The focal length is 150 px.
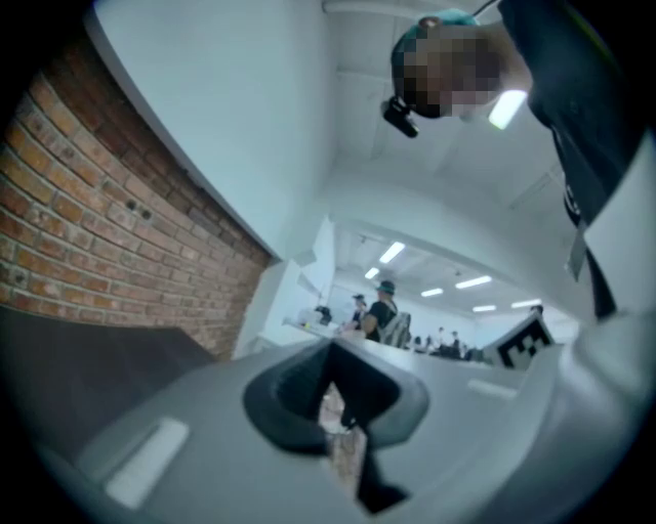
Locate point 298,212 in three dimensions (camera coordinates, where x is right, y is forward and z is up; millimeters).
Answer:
(-263, 1320, 441)

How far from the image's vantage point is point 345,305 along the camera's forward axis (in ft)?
11.465

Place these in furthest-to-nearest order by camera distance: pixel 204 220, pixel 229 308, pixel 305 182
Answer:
pixel 305 182, pixel 229 308, pixel 204 220

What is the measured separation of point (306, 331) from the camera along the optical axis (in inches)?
75.94

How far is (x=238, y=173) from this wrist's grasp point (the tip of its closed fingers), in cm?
73.8

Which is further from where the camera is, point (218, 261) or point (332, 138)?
point (332, 138)

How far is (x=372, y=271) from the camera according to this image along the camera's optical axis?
17.735ft

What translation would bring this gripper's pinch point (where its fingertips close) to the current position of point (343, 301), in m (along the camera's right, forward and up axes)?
(0.349, 3.416, -0.868)

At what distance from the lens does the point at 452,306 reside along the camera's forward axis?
5645mm

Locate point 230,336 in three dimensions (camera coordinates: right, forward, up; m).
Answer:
(-0.751, 1.000, -0.569)

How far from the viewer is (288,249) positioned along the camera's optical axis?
134.9 centimetres

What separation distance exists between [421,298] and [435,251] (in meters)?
5.541

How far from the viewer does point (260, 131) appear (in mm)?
560

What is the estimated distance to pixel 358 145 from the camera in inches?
65.03

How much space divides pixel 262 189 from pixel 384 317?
1318 millimetres

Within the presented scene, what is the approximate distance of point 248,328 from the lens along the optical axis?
1154 millimetres

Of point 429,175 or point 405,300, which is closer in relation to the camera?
point 429,175

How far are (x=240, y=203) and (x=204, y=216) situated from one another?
0.181 m

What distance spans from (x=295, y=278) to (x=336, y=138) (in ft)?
5.663

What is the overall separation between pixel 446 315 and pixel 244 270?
7986mm

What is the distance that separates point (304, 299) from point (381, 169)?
8.937ft

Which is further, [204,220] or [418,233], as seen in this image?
[418,233]

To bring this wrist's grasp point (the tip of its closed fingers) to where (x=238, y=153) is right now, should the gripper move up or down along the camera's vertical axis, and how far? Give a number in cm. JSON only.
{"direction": "up", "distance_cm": 50.5}

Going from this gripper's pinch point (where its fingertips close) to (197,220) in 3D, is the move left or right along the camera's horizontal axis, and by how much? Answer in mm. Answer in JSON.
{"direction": "left", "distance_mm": 592}

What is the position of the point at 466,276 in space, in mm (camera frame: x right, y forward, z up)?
(3769, 3385, -406)

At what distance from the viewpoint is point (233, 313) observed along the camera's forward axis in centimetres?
99.1

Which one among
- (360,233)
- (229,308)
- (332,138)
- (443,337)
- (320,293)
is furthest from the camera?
(443,337)
